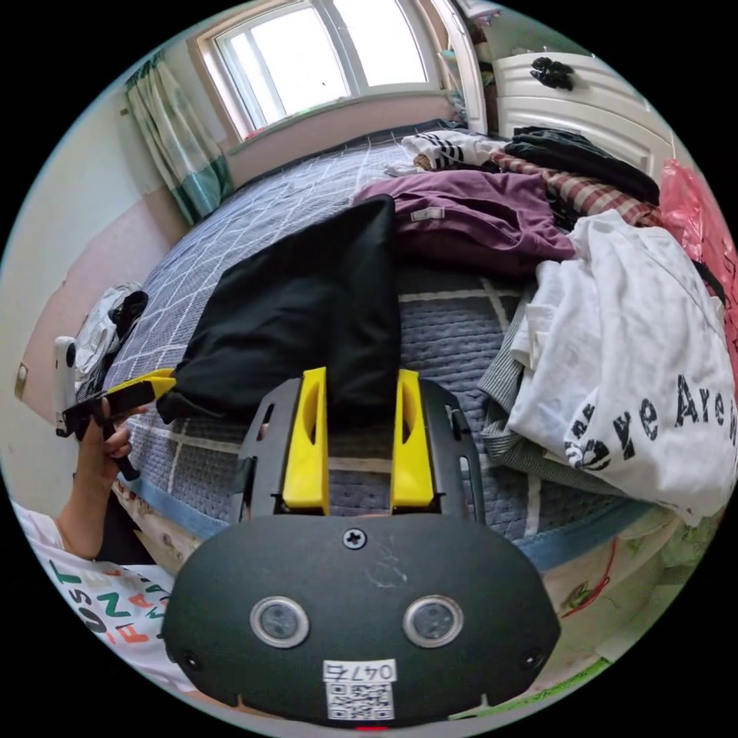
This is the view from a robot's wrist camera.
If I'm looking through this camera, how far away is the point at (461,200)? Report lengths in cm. 20 cm
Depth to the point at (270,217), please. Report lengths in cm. 54 cm
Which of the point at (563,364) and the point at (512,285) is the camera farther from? the point at (512,285)
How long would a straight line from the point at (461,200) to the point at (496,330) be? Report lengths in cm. 17 cm
